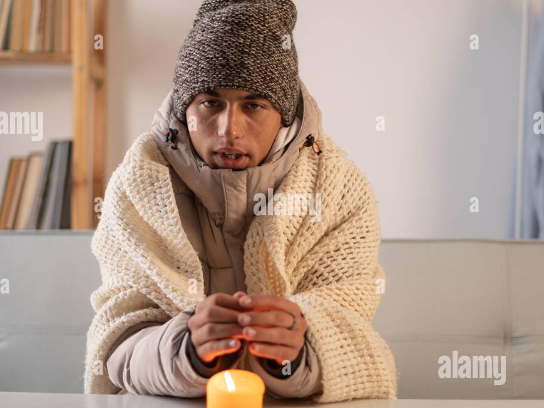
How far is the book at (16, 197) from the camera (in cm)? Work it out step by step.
Edges: (23, 157), (10, 229)
Real size ≈ 24.4 cm
Size in pixels = sqrt((23 - 10)^2 + (229 - 157)^2) = 73 px
Focal length ≈ 740 px
Depth = focal length * real size / size in pixels = 740 * 24.4 / 73 = 247.3 cm
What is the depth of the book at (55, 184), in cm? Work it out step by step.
Edges: (58, 141), (55, 229)
Real size ≈ 29.0 cm
Size in pixels = sqrt((58 - 55)^2 + (229 - 141)^2) = 88 px
Depth = focal length * real size / size in pixels = 740 * 29.0 / 88 = 243.9 cm
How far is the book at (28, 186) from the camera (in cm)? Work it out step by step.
Edges: (37, 152), (21, 230)
Real size ≈ 26.4 cm
Size in pixels = sqrt((37 - 21)^2 + (230 - 152)^2) = 80 px
Depth = focal length * real size / size in pixels = 740 * 26.4 / 80 = 244.2 cm
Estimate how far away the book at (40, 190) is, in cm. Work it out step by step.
Edges: (52, 140), (32, 229)
Real size ≈ 29.9 cm
Size in pixels = sqrt((52 - 32)^2 + (229 - 140)^2) = 91 px
Depth = focal length * real size / size in pixels = 740 * 29.9 / 91 = 243.1 cm
